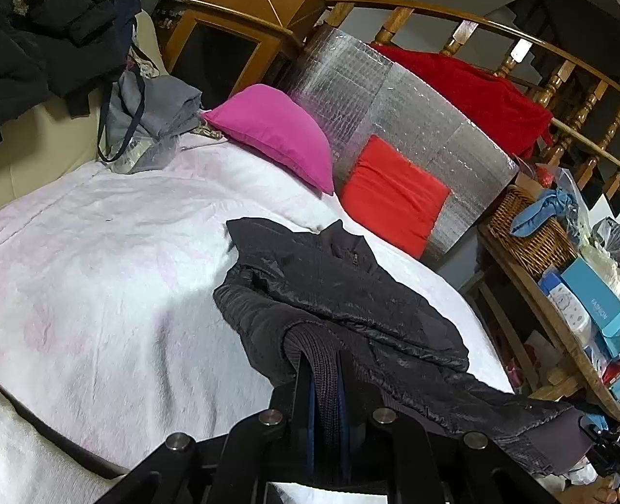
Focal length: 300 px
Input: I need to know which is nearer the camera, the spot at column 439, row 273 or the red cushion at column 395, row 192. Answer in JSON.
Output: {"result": "red cushion at column 395, row 192"}
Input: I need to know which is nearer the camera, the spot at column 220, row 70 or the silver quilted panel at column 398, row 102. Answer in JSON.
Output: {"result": "spot at column 220, row 70"}
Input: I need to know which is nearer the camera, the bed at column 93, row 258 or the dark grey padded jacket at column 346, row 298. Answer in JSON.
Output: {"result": "bed"}
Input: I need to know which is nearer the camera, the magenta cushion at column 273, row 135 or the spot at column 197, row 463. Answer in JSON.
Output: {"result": "spot at column 197, row 463"}
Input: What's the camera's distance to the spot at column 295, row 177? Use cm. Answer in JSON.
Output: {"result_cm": 75.7}
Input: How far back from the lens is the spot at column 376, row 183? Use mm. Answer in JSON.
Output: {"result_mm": 1016}
